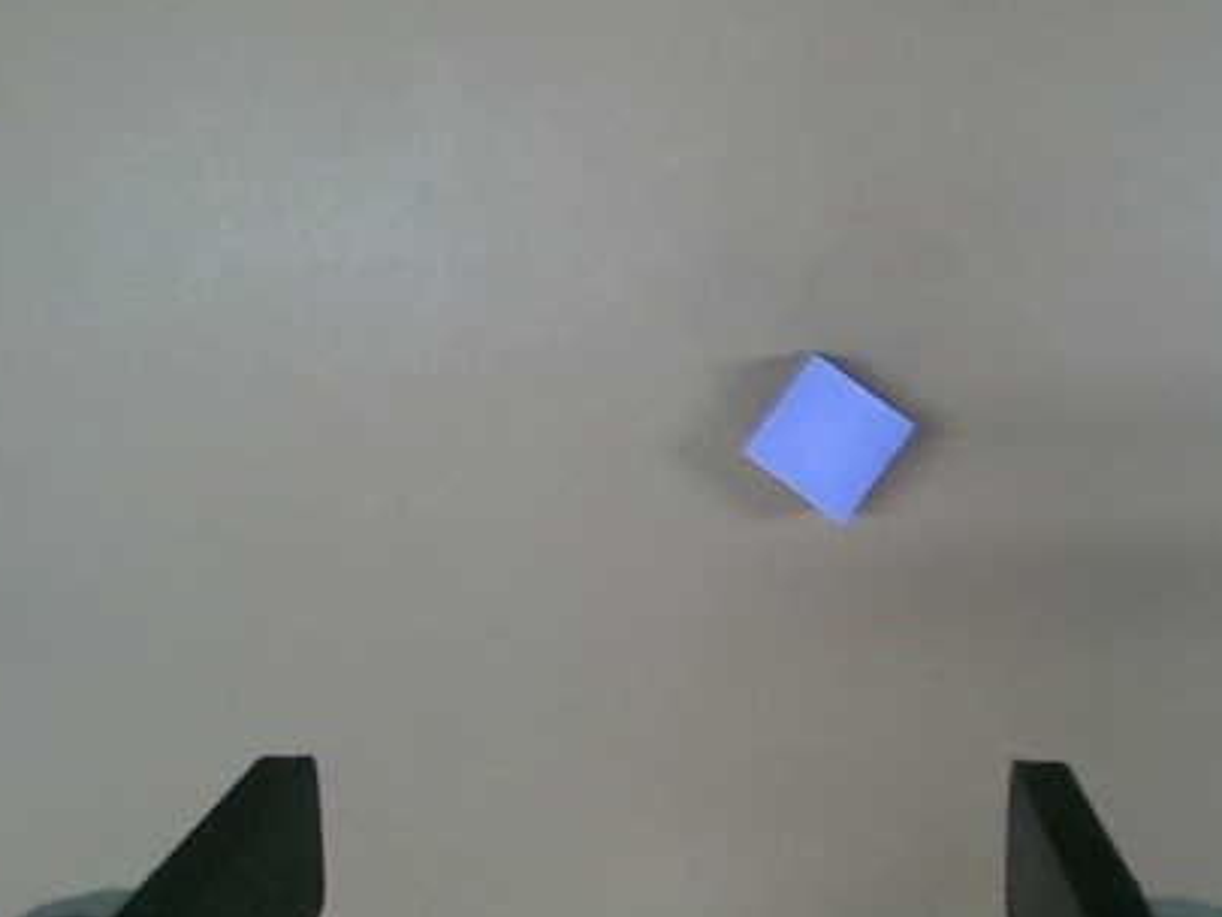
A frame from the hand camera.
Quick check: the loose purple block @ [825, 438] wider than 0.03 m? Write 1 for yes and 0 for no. 1
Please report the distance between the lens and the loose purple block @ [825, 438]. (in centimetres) 56.4 cm
